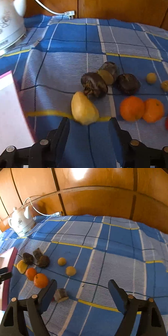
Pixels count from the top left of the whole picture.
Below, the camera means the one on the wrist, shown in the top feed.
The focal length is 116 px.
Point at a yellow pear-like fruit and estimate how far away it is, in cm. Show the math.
Position in the image: (85, 109)
Edge pixels: (72, 99), (94, 122)
Apparent span = √((94 - 72)² + (122 - 99)²) = 32 px
Physical span ≈ 4.7 cm
Depth = focal length × physical span / apparent span = 116 × 4.7 / 32 = 17.0 cm
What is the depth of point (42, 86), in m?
0.183
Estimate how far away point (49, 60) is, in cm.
23.5
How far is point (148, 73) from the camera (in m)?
0.247
